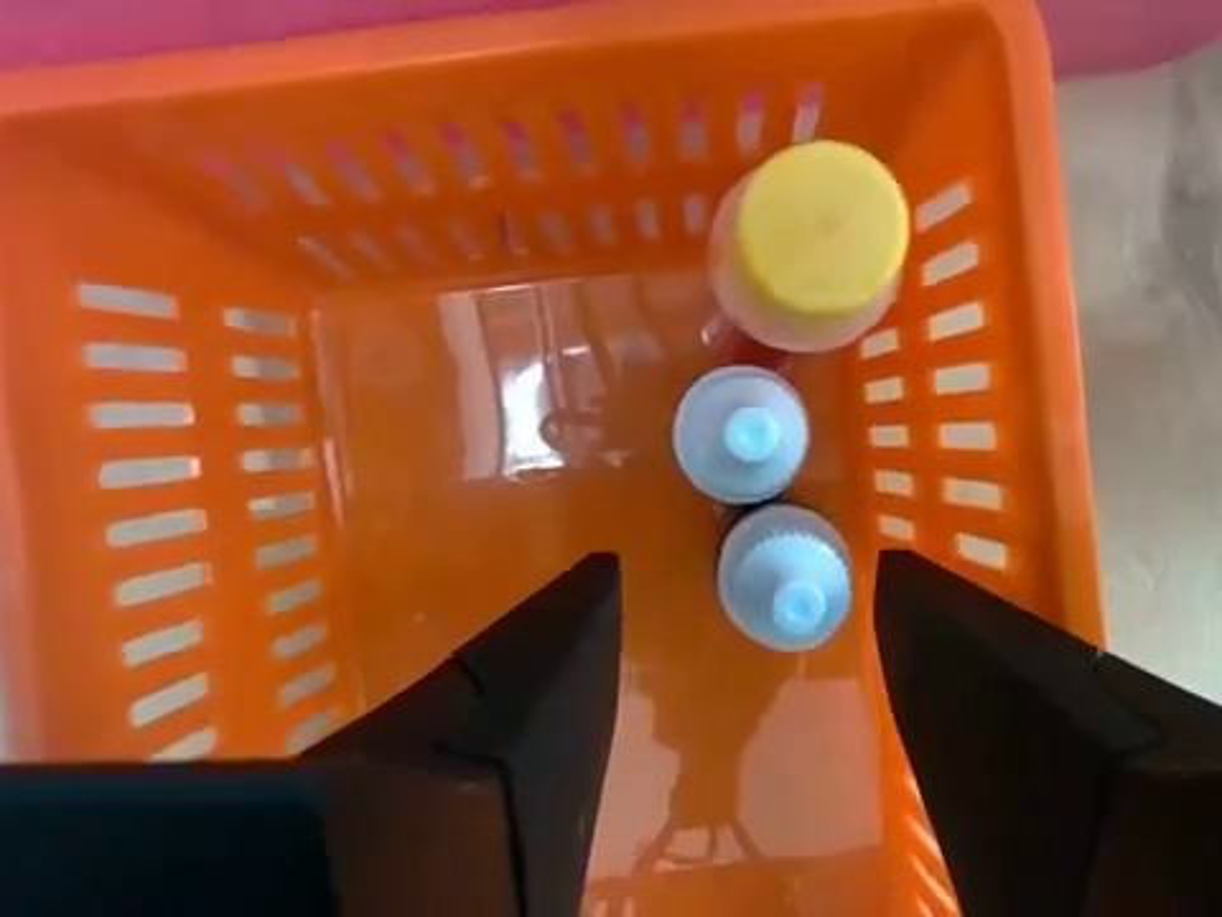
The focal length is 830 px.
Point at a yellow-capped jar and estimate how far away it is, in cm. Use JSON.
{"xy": [818, 243], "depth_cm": 7.4}
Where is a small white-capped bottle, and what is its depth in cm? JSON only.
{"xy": [787, 574], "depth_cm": 9.6}
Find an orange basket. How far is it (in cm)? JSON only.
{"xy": [187, 383], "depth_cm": 10.8}
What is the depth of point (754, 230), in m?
0.07
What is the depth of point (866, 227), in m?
0.07
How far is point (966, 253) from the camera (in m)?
0.09
